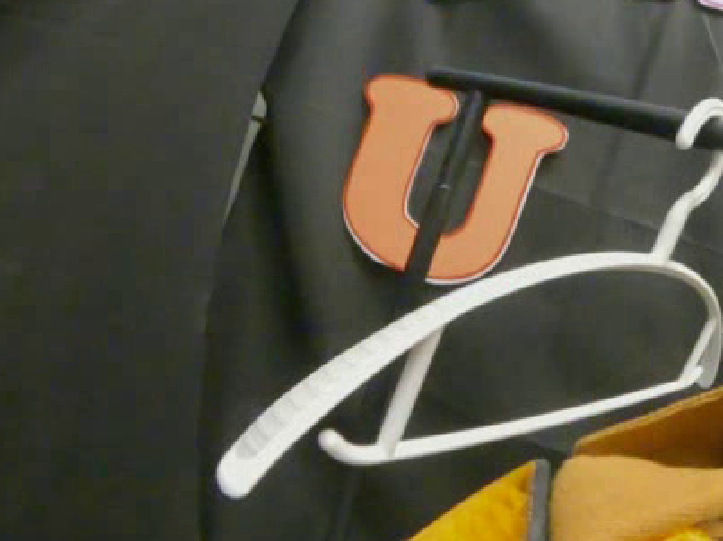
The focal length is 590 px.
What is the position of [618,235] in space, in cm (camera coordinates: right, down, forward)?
(30.7, -4.6, 64.0)

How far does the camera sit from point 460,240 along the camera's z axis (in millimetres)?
735

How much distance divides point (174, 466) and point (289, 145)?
637 millimetres

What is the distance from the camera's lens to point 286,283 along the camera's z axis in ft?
2.85

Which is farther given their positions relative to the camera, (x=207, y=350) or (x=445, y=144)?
(x=207, y=350)

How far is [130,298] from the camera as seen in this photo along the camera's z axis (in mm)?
807

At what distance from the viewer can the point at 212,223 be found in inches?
32.98

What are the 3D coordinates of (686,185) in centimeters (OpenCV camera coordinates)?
(38.1, -11.3, 59.3)

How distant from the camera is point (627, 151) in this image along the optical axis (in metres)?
0.63

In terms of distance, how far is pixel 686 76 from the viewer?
1.953 ft

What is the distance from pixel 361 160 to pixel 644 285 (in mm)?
420

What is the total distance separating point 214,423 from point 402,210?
1.826 ft

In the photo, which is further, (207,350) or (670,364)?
(207,350)

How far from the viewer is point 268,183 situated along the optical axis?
0.86 m

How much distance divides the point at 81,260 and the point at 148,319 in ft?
0.47

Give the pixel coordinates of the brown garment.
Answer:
(675, 475)

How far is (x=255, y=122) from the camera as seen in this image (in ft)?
2.81

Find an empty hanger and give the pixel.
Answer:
(496, 346)
